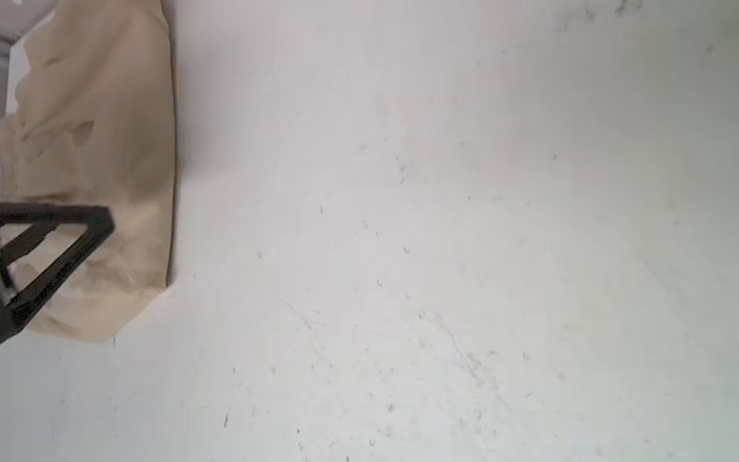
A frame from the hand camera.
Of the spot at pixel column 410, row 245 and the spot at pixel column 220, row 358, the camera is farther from the spot at pixel column 220, row 358.
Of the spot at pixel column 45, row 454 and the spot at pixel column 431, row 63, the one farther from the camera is the spot at pixel column 45, row 454.
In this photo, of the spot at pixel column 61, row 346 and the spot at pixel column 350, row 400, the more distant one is the spot at pixel column 61, row 346.
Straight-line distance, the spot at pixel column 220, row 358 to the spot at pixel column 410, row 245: 6.8 inches.
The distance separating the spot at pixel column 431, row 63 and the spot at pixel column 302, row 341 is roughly 6.9 inches.
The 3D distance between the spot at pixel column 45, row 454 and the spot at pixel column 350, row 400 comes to 14.9 inches.
